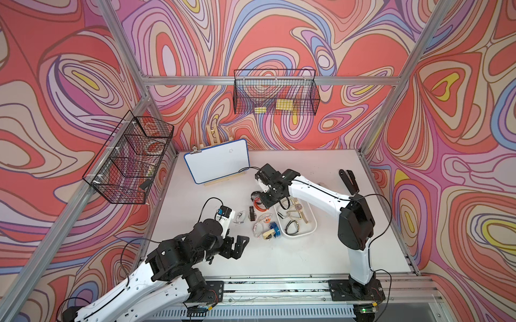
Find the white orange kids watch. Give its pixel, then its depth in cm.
(267, 220), 91.9 cm
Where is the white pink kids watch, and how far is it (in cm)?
(257, 229), 90.5 cm
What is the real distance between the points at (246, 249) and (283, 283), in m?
0.28
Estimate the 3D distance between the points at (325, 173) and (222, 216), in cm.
72.4
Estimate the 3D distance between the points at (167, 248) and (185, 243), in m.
0.04
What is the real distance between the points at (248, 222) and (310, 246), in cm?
29.9
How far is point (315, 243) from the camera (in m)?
0.87
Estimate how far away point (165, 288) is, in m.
0.60
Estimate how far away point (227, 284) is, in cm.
78.0
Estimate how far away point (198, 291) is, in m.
0.65
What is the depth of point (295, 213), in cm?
94.7
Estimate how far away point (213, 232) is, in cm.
49.5
